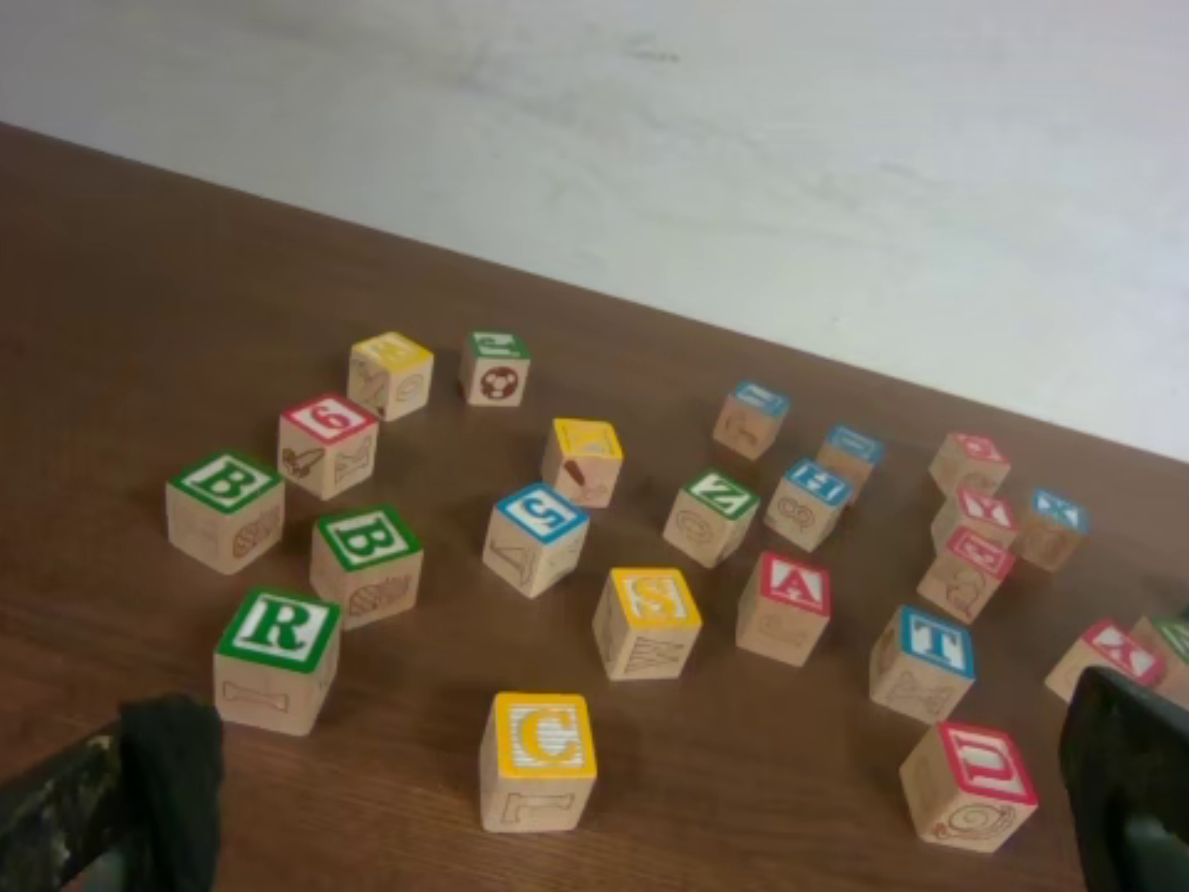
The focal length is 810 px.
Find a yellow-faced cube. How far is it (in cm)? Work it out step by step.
Position in the image: (536, 752)
Edge pixels: (538, 695), (538, 831)
Span in pixels = 831 - 695 = 136 px
Actual span ≈ 4.1 cm
Distance = focal length * actual span / span in pixels = 810 * 4.1 / 136 = 24.4 cm
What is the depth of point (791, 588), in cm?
33.1
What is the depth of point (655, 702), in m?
0.305
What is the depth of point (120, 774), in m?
0.073
